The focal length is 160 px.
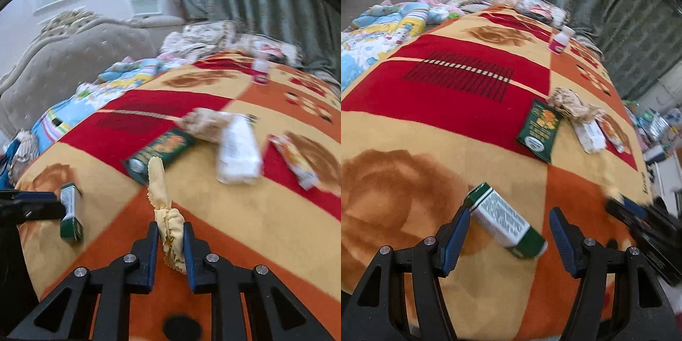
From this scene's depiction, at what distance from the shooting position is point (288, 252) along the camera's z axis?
10.2cm

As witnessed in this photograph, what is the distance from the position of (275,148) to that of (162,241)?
0.190 metres

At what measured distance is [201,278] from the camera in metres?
0.062

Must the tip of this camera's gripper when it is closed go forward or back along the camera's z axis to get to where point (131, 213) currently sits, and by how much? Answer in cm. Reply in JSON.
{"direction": "forward", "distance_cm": 3.5}

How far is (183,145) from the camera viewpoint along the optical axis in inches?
7.90

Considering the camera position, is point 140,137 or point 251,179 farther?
point 140,137

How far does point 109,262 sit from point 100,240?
1.03 inches

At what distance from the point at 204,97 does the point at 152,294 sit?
34.7 cm

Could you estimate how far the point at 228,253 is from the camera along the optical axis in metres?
0.116

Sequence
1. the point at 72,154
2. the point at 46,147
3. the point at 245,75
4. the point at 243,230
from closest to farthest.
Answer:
1. the point at 243,230
2. the point at 72,154
3. the point at 245,75
4. the point at 46,147

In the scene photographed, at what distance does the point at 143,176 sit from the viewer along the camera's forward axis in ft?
0.595

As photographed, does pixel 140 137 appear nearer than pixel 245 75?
Yes

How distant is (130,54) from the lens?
3.692 ft

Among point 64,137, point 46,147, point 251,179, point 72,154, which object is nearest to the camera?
point 251,179

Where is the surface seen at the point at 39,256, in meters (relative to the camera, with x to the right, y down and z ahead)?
(-0.167, 0.103, 0.132)

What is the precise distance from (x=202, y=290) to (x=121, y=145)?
0.227 m

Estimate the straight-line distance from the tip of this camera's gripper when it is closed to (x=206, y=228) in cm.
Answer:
3.6

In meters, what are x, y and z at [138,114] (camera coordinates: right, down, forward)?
(-0.065, -0.115, 0.311)

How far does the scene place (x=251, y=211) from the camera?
138 millimetres

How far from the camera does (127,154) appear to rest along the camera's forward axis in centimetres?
22.5

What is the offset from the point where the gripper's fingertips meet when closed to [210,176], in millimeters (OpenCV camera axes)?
(46, -43, 49)

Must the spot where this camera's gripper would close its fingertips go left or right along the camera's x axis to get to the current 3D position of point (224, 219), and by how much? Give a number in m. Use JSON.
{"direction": "right", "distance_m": 0.052}

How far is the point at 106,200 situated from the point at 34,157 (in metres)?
0.580

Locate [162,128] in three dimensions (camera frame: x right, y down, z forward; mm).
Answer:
(-13, -67, 255)

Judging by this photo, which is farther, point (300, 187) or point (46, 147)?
point (46, 147)

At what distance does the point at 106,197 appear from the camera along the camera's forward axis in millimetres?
179

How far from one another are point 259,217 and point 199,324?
0.356ft
